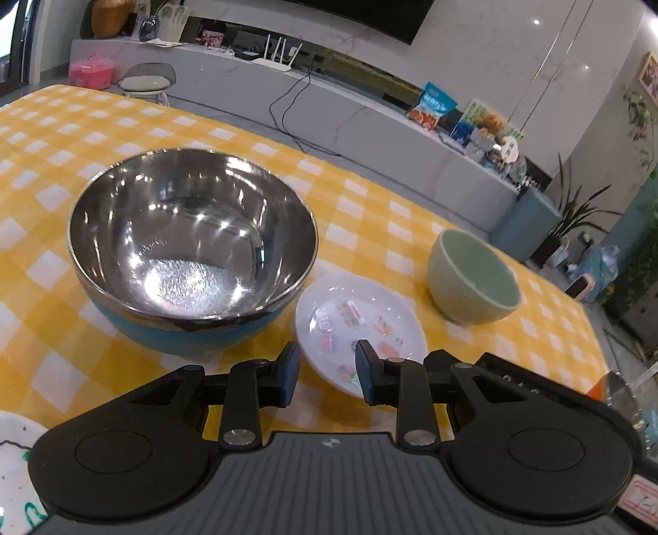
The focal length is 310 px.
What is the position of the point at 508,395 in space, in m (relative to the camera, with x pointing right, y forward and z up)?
(0.050, 0.072, -0.034)

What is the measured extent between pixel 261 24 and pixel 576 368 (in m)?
1.996

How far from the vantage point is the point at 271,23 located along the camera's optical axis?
128.3 centimetres

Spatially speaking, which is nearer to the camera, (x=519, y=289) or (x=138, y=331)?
(x=138, y=331)

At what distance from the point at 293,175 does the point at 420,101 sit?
1.474 metres

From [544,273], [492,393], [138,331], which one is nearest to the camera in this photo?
[492,393]

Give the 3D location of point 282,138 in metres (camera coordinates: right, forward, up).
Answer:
(-0.241, 1.418, 0.688)

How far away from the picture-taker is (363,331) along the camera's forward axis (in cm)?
21.4

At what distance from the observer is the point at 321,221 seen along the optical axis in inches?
11.55

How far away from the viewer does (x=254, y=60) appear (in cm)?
128.3

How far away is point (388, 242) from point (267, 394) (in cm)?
24.8

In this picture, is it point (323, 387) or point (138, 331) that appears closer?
point (138, 331)

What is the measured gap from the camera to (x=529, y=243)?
4.425 feet

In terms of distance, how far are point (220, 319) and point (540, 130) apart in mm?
2023

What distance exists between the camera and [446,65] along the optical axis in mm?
1291

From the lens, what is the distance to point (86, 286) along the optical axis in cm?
9.2

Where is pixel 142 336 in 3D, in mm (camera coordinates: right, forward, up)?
(-78, 109, -26)

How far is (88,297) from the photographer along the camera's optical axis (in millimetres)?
149

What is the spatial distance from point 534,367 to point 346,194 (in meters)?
0.294

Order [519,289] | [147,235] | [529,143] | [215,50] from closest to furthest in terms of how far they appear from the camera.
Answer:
[147,235] < [519,289] < [215,50] < [529,143]

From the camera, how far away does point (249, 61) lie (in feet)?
4.115

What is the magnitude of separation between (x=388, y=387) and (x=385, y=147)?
5.019 ft

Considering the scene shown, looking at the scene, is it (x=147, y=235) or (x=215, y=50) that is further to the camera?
(x=215, y=50)
